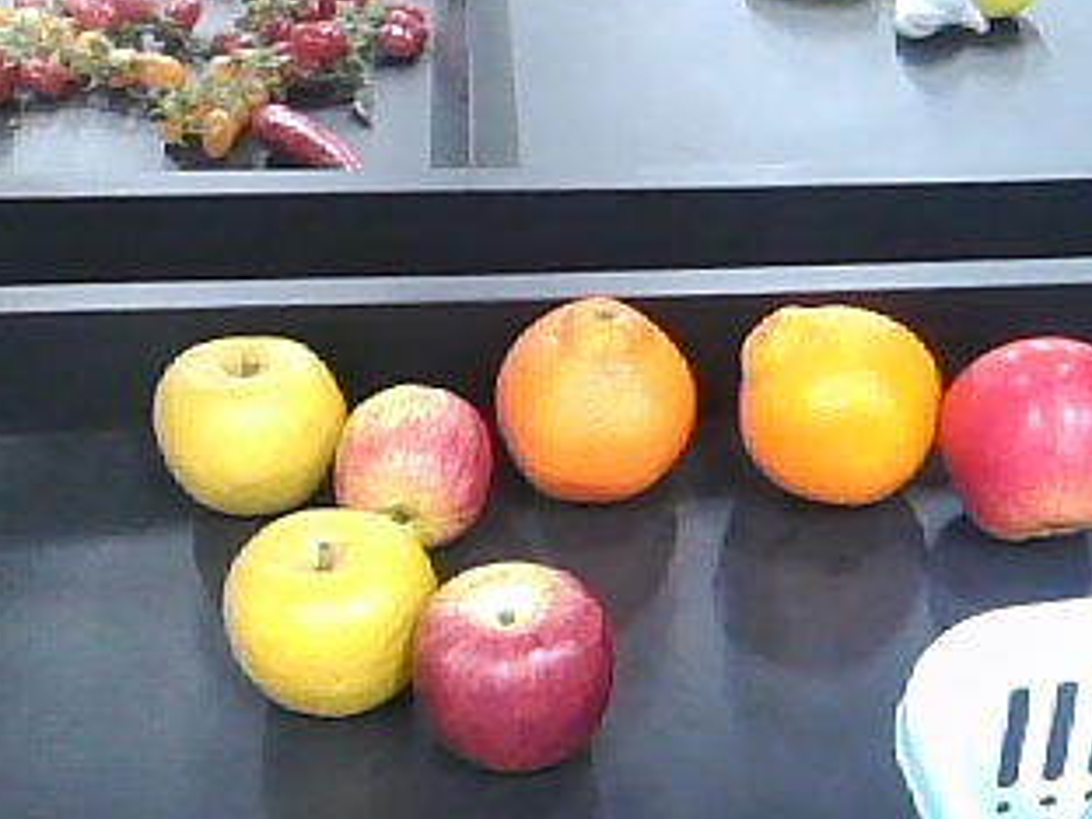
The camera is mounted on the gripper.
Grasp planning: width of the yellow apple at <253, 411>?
Close to 78 millimetres.

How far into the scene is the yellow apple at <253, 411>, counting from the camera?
I'd estimate 746 millimetres.

